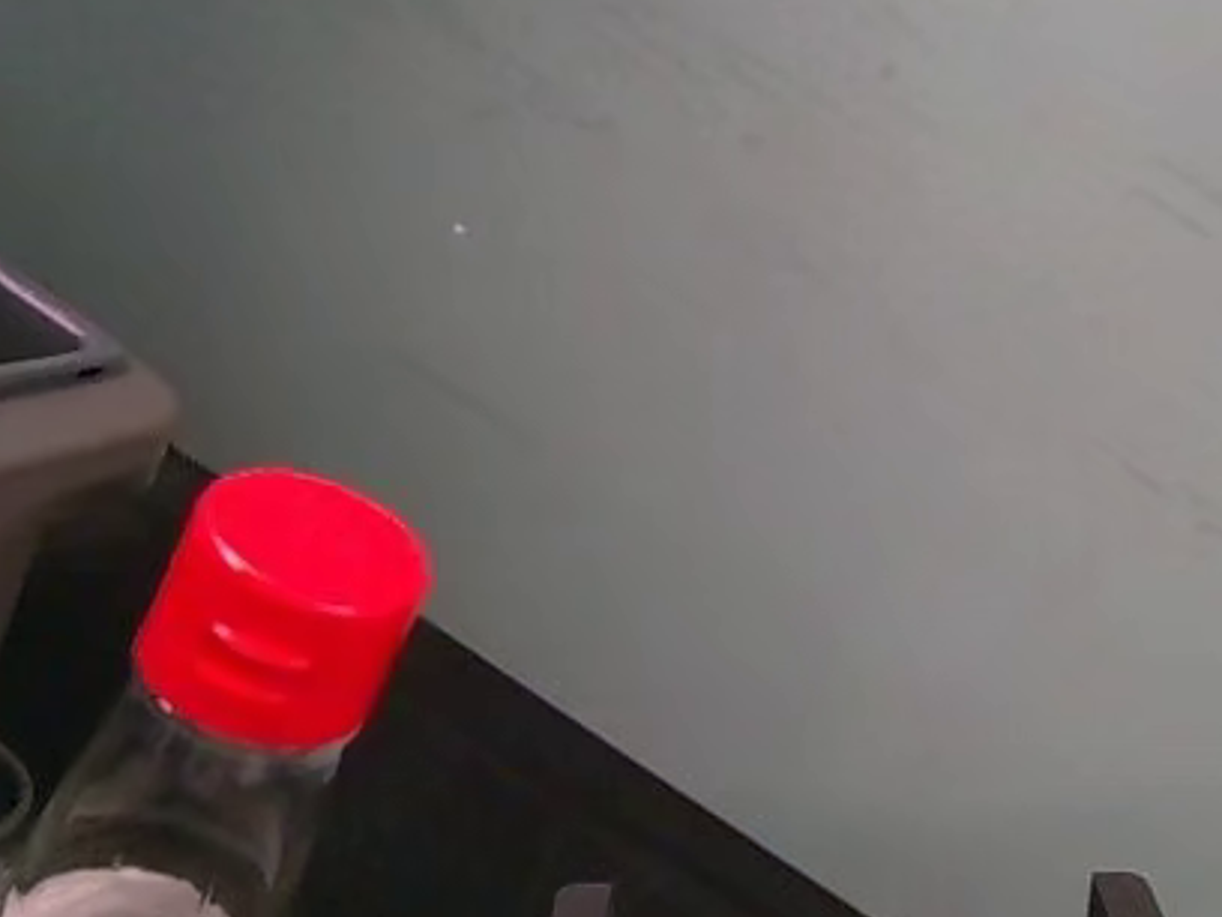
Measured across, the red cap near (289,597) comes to 0.027 m.
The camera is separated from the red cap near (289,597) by 0.131 m.
